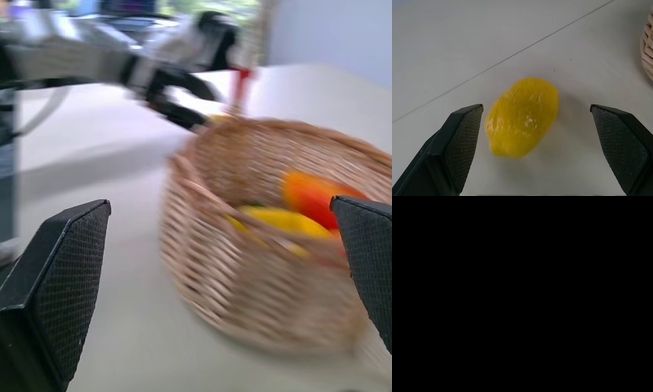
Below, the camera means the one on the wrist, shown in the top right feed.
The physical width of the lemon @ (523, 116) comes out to 1.9 in.
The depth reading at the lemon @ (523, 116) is 4.7 in.
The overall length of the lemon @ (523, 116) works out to 2.8 in.
